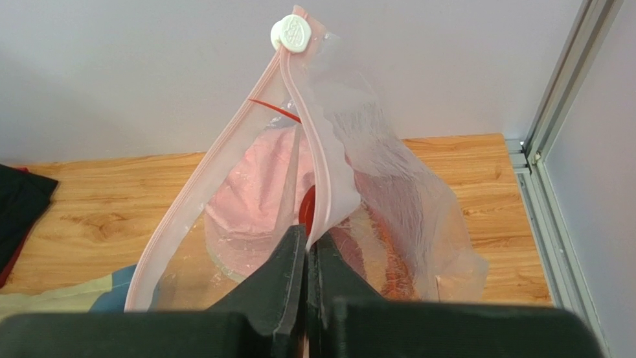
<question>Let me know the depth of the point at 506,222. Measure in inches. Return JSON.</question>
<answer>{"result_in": 24.0}</answer>
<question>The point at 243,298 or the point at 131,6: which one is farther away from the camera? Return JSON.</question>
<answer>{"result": "point at 131,6"}</answer>
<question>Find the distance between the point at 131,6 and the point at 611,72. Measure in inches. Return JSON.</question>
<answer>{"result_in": 23.6}</answer>
